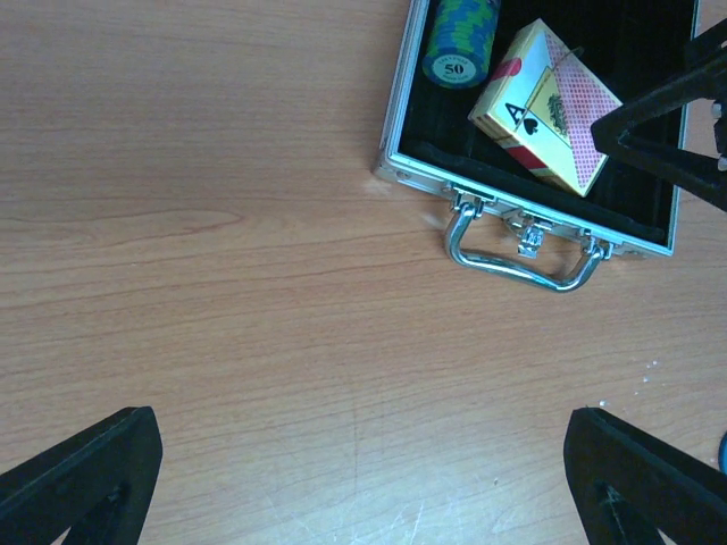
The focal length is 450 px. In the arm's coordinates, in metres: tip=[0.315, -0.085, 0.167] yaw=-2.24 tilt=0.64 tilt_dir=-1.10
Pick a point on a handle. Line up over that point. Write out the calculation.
Handle: at (557, 283)
Spot straight below the gripper: (279, 375)
Gap right in the picture: about 0.176 m
Gap up in the picture: about 0.054 m
Picture right, in the arm's axes = (cos(yaw), sin(yaw)) = (cos(-2.24), sin(-2.24)) = (-0.620, -0.784)
Picture up, in the arm's axes = (-sin(yaw), cos(yaw)) = (0.784, -0.620)
Move = gap right * picture right + gap up * picture up = 0.176 * (-0.620, -0.784) + 0.054 * (0.784, -0.620) = (-0.067, -0.171) m
Target = tip + move = (0.315, -0.085) + (-0.067, -0.171) = (0.248, -0.256) m
Distance to move = sqrt((-0.067)^2 + (-0.171)^2) = 0.184 m
Lined up before moving (within 0.02 m)? 0.184 >= 0.02, so no
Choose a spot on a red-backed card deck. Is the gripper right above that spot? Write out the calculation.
Red-backed card deck: at (545, 107)
Spot straight below the gripper: (279, 375)
Gap right in the picture: about 0.149 m
Gap up in the picture: about 0.155 m
Picture right, in the arm's axes = (cos(yaw), sin(yaw)) = (cos(-2.24), sin(-2.24)) = (-0.620, -0.784)
Picture up, in the arm's axes = (-sin(yaw), cos(yaw)) = (0.784, -0.620)
Move = gap right * picture right + gap up * picture up = 0.149 * (-0.620, -0.784) + 0.155 * (0.784, -0.620) = (0.029, -0.213) m
Target = tip + move = (0.315, -0.085) + (0.029, -0.213) = (0.344, -0.298) m
Distance to move = sqrt(0.029^2 + (-0.213)^2) = 0.215 m
Lined up (within 0.02 m)? 0.215 >= 0.02, so no
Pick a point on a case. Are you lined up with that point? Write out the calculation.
Case: at (392, 130)
Spot straight below the gripper: (279, 375)
Gap right in the picture: about 0.055 m
Gap up in the picture: about 0.133 m
Picture right, in the arm's axes = (cos(yaw), sin(yaw)) = (cos(-2.24), sin(-2.24)) = (-0.620, -0.784)
Picture up, in the arm's axes = (-sin(yaw), cos(yaw)) = (0.784, -0.620)
Move = gap right * picture right + gap up * picture up = 0.055 * (-0.620, -0.784) + 0.133 * (0.784, -0.620) = (0.070, -0.126) m
Target = tip + move = (0.315, -0.085) + (0.070, -0.126) = (0.385, -0.211) m
Distance to move = sqrt(0.070^2 + (-0.126)^2) = 0.144 m
Lined up (within 0.02 m)? 0.144 >= 0.02, so no
